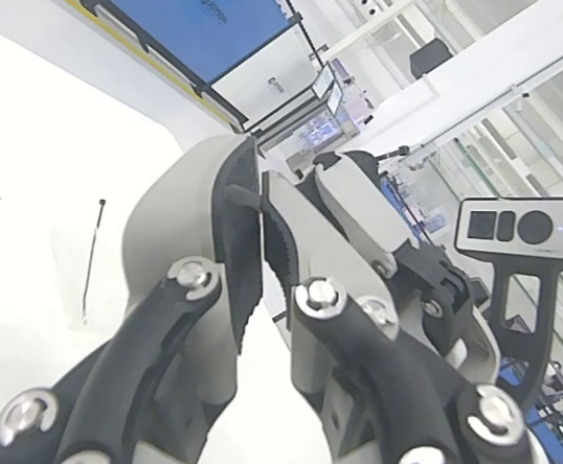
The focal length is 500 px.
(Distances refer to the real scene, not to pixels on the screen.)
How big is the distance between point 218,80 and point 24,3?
1.685 metres

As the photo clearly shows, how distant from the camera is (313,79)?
3.854 meters

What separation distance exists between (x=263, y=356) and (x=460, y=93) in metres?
3.553

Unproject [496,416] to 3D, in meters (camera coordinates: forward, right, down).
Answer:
(0.078, 0.033, 0.028)

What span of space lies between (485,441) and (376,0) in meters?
5.562

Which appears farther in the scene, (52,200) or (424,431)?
(52,200)

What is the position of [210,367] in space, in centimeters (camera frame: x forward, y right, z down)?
(9.9, -1.5, 2.7)

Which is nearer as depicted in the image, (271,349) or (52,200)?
(52,200)

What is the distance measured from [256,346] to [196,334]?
543 millimetres

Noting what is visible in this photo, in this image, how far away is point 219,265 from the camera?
0.101 m

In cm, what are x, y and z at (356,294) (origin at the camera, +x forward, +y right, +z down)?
(9.9, 1.5, 1.2)

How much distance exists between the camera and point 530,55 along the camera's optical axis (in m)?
3.351

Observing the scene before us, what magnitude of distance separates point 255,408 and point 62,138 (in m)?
0.351

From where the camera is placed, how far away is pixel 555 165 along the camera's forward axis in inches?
189.96

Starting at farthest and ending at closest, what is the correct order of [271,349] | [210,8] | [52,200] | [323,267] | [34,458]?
[210,8]
[271,349]
[52,200]
[323,267]
[34,458]

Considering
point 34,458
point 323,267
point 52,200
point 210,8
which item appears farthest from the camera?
point 210,8

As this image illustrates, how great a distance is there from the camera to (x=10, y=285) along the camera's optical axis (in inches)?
12.40

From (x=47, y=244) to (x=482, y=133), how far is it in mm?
5391

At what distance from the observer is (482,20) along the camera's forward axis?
15.308 feet

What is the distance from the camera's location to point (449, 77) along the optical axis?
365.7 cm

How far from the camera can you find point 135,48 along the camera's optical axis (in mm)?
2629

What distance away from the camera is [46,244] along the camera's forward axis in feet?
1.197

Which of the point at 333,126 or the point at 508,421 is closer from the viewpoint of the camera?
the point at 508,421
